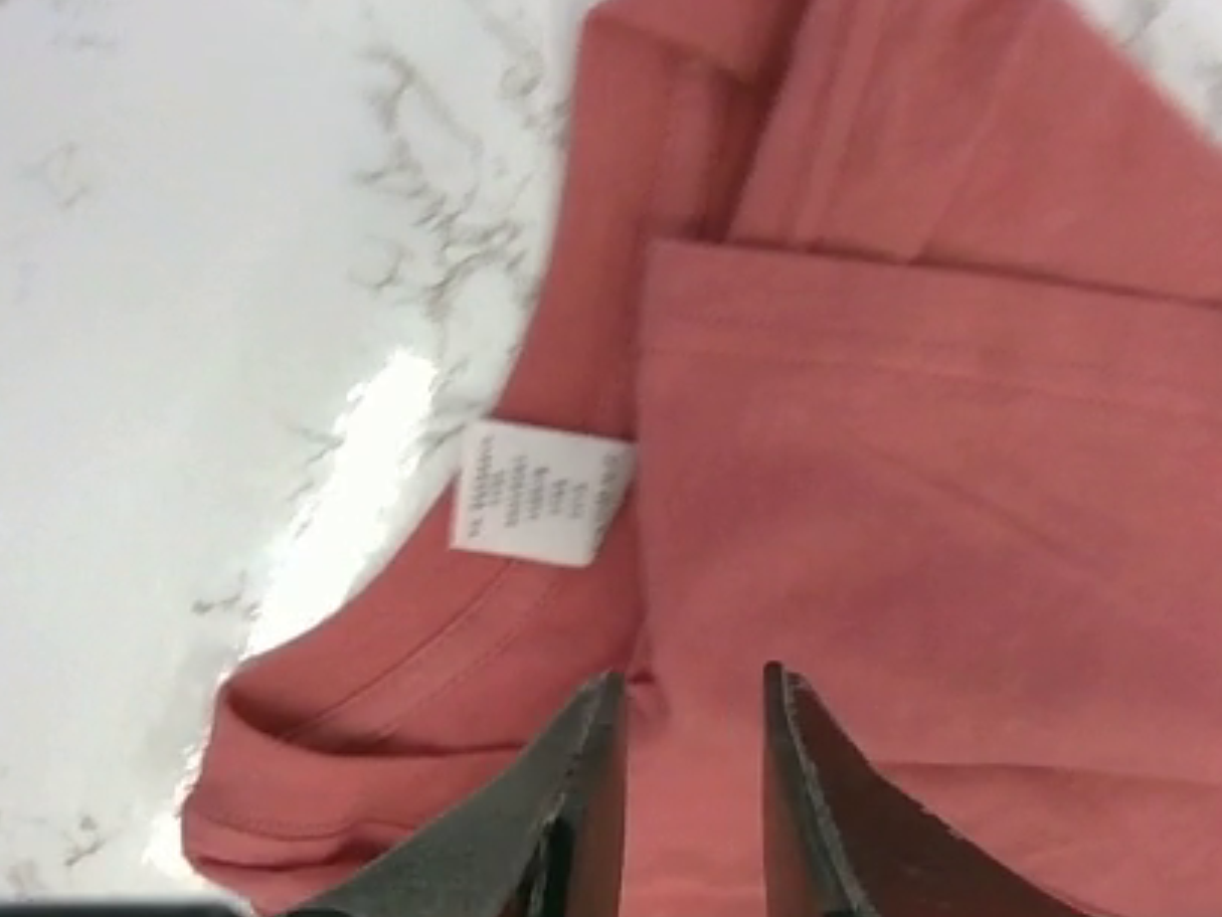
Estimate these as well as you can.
Query: would the small white label be more than 5 centimeters across
Return JSON.
Result: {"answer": false}
Query: Give me the range from the camera to the small white label. Give it in cm. Return JSON.
Result: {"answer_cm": 23.5}
Query: Tell me the distance from the viewpoint to the t-shirt. Give it in cm. Return JSON.
Result: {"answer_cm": 25.5}
